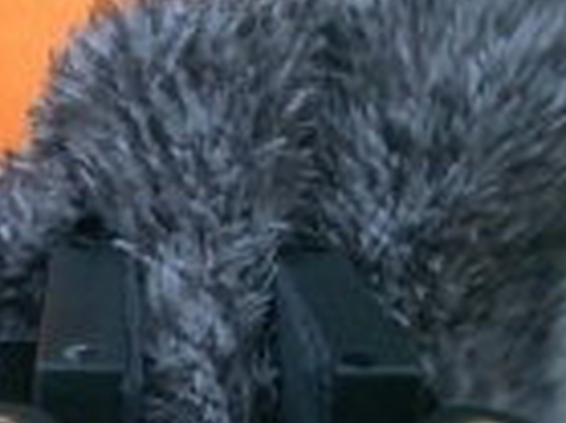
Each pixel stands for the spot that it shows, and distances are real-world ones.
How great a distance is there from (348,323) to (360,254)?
0.016 metres

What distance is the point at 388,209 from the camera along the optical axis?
9.4 cm

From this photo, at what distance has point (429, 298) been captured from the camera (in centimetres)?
9.8

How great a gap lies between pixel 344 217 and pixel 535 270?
0.073ft

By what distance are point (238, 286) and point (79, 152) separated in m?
0.021

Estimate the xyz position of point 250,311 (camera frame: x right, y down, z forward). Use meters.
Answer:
(-0.003, 0.010, 0.088)

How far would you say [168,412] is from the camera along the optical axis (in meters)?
0.083

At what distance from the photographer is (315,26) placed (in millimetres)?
89

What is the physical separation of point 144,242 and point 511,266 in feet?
0.128

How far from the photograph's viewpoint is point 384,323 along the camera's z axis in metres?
0.081

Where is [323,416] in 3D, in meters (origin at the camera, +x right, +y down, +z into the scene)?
(0.003, 0.017, 0.074)

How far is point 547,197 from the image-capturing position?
0.317 feet

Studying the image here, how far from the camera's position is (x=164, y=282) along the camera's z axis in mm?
87

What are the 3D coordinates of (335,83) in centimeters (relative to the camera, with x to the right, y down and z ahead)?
(0.5, -1.3, 9.1)

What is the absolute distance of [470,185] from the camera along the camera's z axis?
93mm

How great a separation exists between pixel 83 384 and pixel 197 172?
0.027 meters

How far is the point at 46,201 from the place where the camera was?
0.089 meters
